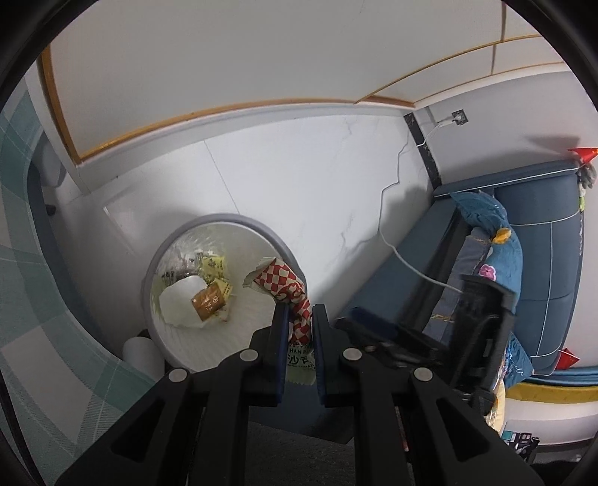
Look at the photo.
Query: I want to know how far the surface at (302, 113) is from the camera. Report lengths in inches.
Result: 23.2
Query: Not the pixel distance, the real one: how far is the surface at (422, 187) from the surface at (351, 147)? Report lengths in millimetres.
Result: 617
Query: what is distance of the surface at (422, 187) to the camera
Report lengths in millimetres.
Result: 1114
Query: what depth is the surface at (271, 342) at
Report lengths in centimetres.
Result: 8.5
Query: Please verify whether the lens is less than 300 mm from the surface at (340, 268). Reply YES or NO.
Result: NO
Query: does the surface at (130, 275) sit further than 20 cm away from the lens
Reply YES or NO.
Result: YES
